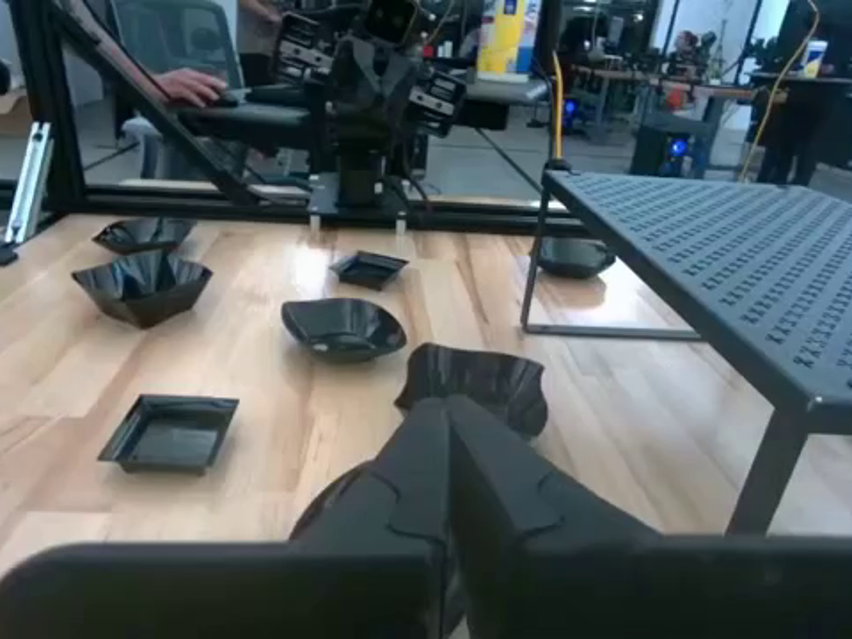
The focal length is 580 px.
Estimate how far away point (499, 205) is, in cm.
80.6
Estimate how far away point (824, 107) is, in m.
3.843
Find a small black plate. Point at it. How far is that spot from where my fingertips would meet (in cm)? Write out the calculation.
Where the fingertips would meet: pixel (446, 420), depth ≈ 10.9 cm
Small black plate: pixel (169, 435), depth ≈ 33.8 cm
Ahead = object depth - fingertip depth = 33.8 - 10.9 = 22.9 cm
Right of the fingertips ≈ -14.1 cm
Down from the fingertips ≈ 4.8 cm
Distance = sqrt(ahead^2 + right^2 + down^2) = sqrt(22.9^2 + (-14.1)^2 + 4.8^2) = 27.3 cm
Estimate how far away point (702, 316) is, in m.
0.235
